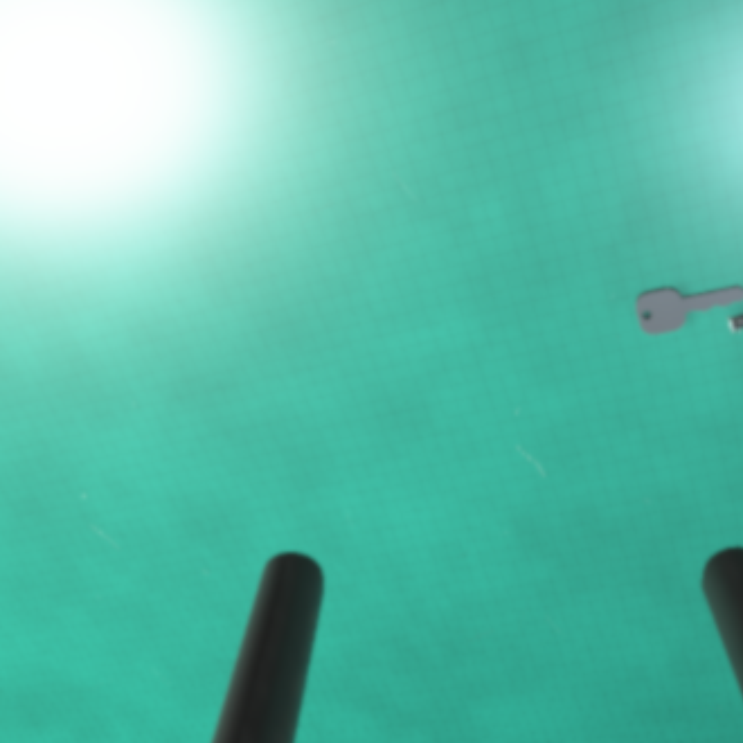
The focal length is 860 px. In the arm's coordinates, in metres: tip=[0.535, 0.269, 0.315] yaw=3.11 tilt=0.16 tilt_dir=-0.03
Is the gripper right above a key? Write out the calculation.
Key: pixel (676, 307)
Where the gripper would land: (564, 229)
Offset right in the picture ≈ 0.048 m
Offset up in the picture ≈ -0.031 m
Picture right, in the arm's axes = (cos(yaw), sin(yaw)) = (cos(3.11), sin(3.11)) = (-1.000, 0.032)
Picture up, in the arm's axes = (-sin(yaw), cos(yaw)) = (-0.032, -1.000)
Move = offset right × picture right + offset up × picture up = 0.048 × (-1.000, 0.032) + (-0.031) × (-0.032, -1.000) = (-0.047, 0.033) m
Goal = tip + move = (0.535, 0.269) + (-0.047, 0.033) = (0.488, 0.302) m
Length of the move = √((-0.047)² + 0.033²) = 0.057 m
Lined up (within 0.02 m)? 0.057 ≥ 0.02, so no
